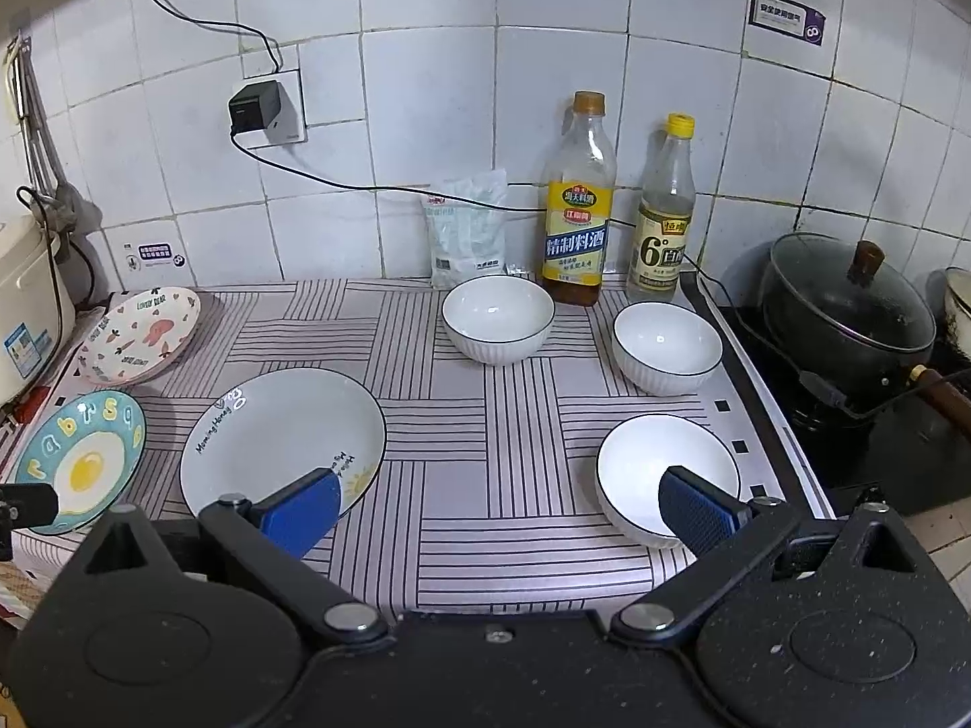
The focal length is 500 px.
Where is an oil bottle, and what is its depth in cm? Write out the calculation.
Location: (581, 173)
Edges: (547, 193), (611, 202)
Span in pixels = √((611 − 547)² + (202 − 193)²) = 65 px
True span ≈ 7.3 cm
Distance from the camera = focal length × true span / span in pixels = 500 × 7.3 / 65 = 56.2 cm
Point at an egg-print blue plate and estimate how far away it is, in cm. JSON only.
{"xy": [88, 447], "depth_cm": 41.8}
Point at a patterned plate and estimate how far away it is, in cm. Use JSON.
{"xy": [136, 338], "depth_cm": 56.2}
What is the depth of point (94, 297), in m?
0.63
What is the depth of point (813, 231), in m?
0.65
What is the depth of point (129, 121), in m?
0.47
